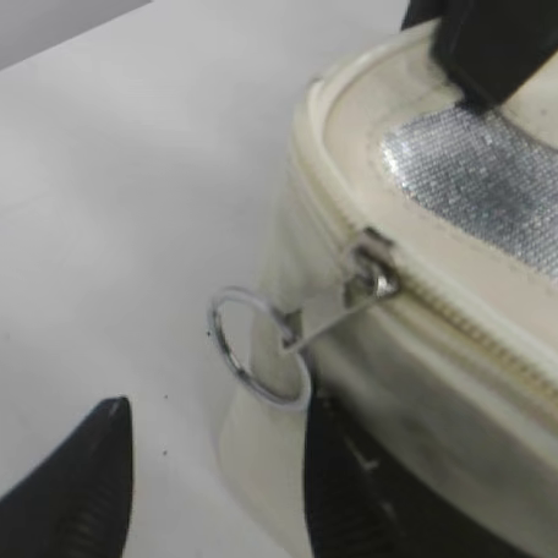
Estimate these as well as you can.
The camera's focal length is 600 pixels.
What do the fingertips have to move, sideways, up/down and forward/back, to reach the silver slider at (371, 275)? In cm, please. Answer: 2.4 cm right / 4.1 cm up / 0.9 cm back.
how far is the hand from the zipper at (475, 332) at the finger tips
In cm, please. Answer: Around 5.5 cm.
